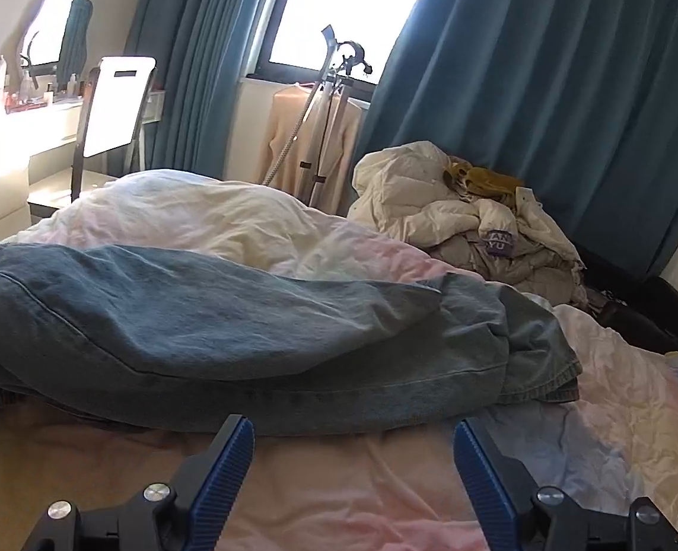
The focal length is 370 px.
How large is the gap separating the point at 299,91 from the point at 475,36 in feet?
2.570

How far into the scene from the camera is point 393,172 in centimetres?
119.0

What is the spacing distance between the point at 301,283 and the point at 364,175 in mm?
914

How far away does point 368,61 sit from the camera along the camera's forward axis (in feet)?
3.735

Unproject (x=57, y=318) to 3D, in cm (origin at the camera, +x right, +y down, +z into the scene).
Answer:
(-18.6, 2.0, 18.6)

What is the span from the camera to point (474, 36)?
4.004 feet

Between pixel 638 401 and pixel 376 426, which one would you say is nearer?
pixel 376 426

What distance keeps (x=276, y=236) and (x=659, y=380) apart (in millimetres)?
878

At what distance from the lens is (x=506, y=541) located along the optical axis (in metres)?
0.060

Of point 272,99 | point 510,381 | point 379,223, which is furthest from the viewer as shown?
point 272,99

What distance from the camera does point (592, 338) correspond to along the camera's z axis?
625 mm

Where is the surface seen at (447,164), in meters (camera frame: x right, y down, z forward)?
(0.431, -0.460, 1.386)

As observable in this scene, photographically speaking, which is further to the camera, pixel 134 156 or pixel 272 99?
pixel 272 99

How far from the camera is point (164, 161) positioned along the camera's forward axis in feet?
5.458

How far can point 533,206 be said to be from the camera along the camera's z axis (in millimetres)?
1178

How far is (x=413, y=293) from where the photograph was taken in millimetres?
420

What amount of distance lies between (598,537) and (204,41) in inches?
75.55

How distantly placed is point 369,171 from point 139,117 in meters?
0.911

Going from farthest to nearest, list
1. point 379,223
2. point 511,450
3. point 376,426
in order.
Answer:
point 379,223
point 511,450
point 376,426

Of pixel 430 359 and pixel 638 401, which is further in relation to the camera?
pixel 638 401

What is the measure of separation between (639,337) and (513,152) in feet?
3.063

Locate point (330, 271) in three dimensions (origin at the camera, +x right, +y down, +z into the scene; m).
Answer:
(-0.013, -0.006, 0.554)

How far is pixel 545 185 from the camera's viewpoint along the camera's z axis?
1.443m
